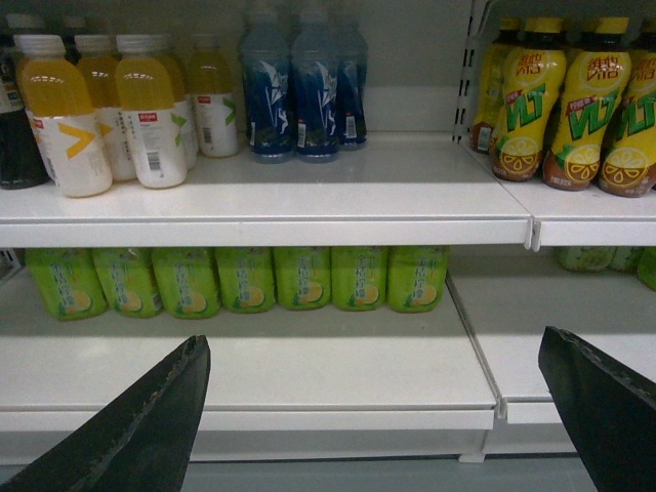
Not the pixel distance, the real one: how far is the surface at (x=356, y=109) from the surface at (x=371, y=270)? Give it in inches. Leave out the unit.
10.6
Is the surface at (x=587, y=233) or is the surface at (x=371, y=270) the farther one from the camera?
surface at (x=371, y=270)
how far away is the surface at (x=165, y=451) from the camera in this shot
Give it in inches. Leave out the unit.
3.1
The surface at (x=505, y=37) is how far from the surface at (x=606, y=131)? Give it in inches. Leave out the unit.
8.1
